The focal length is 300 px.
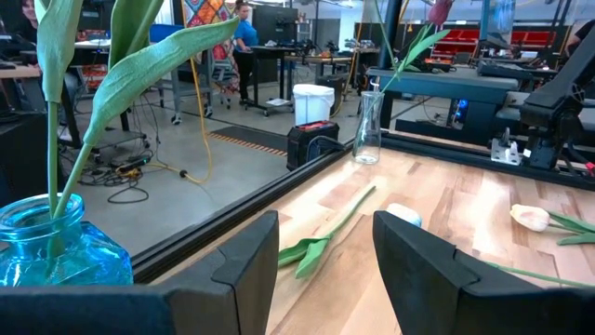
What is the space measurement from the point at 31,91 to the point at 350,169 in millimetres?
2507

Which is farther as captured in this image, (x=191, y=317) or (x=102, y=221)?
(x=102, y=221)

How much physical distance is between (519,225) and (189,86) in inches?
184.92

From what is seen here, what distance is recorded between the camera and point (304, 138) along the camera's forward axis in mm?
2451

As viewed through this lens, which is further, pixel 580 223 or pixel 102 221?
pixel 102 221

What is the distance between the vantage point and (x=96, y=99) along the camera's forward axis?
0.152 metres

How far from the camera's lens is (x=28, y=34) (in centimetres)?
225.7

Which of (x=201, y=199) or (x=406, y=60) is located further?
(x=201, y=199)

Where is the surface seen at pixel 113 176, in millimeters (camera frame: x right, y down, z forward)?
(-1508, 48, 2419)

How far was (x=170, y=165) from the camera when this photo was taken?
267.6cm

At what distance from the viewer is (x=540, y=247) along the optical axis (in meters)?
0.384

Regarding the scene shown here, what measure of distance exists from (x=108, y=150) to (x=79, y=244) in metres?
3.210

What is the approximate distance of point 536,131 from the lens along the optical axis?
0.584 meters

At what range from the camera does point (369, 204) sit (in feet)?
1.544

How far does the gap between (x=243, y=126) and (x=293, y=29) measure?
63.67 inches

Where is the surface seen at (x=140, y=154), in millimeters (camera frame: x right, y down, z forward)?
(-1508, -146, 2835)

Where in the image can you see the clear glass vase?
[368, 129]

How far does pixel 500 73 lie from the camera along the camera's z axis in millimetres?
1004
